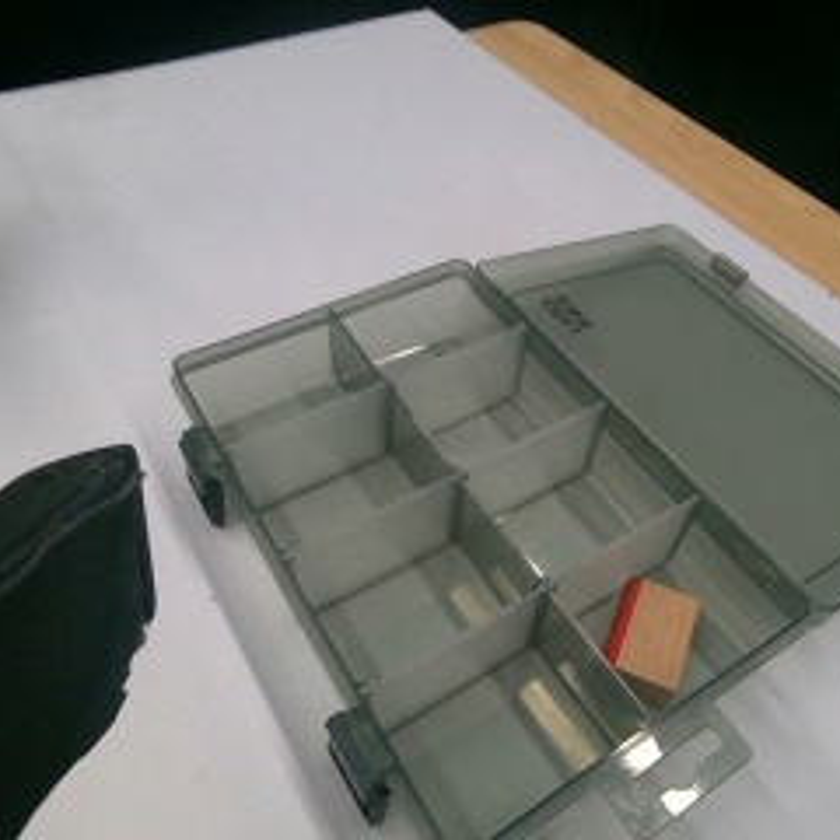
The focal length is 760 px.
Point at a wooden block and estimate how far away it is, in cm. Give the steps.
Location: (652, 624)
Edge pixels: (614, 630), (684, 653)
Span in pixels = √((684 - 614)² + (653 - 630)²) = 74 px
Physical span ≈ 2.3 cm
Depth = focal length × physical span / span in pixels = 760 × 2.3 / 74 = 23.6 cm
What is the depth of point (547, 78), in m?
0.573
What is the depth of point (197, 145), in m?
0.455
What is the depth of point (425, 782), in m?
0.227
